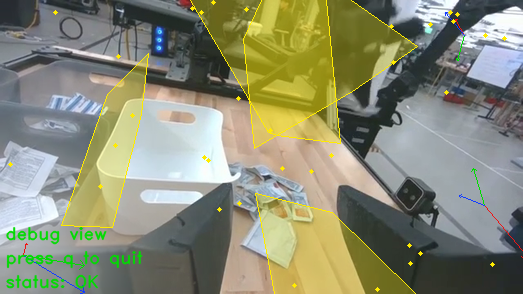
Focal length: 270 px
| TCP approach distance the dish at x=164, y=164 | 10.5 in |
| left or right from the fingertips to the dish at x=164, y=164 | Left |
